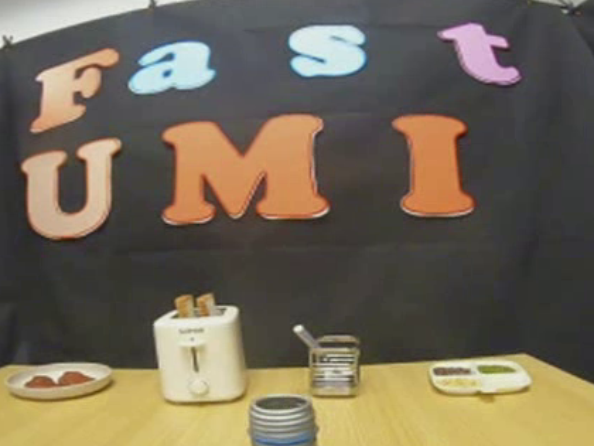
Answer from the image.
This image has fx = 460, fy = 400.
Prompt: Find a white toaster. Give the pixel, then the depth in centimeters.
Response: 200,354, 66.6 cm

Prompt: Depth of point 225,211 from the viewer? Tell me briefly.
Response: About 97.5 cm.

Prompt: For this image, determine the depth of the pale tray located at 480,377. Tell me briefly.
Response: About 65.5 cm.

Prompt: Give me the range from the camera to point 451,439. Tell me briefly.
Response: Approximately 44.3 cm.

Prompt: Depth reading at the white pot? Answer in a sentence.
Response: I can't tell, because I don't see any white pot.

